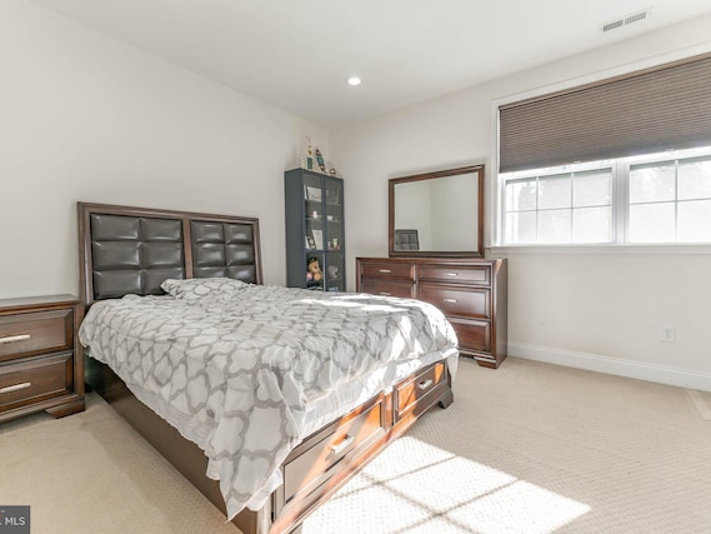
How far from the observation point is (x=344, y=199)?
4.57m

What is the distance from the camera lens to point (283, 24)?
2.51 m

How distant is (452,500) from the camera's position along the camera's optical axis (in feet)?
4.69

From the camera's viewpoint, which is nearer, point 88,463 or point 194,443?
point 194,443

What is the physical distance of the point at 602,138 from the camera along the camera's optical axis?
2.91 m

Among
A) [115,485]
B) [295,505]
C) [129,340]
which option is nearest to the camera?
[295,505]

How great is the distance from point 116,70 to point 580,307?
4.33 m

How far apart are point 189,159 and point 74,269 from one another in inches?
52.8

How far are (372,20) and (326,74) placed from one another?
2.75ft

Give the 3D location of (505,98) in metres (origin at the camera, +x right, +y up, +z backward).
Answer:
(1.43, 1.62, -3.33)

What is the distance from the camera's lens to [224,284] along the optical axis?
282 cm

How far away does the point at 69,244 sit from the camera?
7.93ft

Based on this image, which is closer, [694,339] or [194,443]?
[194,443]

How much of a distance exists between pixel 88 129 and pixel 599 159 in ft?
13.3

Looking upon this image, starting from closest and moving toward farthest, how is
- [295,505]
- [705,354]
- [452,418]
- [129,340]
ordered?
[295,505]
[129,340]
[452,418]
[705,354]

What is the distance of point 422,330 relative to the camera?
1962 millimetres

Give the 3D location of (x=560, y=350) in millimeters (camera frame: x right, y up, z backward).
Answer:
(1849, -760, -3166)

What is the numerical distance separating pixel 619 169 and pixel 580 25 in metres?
1.15

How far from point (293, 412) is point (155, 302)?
170cm

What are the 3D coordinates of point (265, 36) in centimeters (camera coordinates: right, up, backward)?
(-71, 180, -265)

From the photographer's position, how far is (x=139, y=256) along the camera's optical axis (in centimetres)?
266

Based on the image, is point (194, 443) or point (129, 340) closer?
point (194, 443)

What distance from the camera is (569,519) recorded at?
134 cm
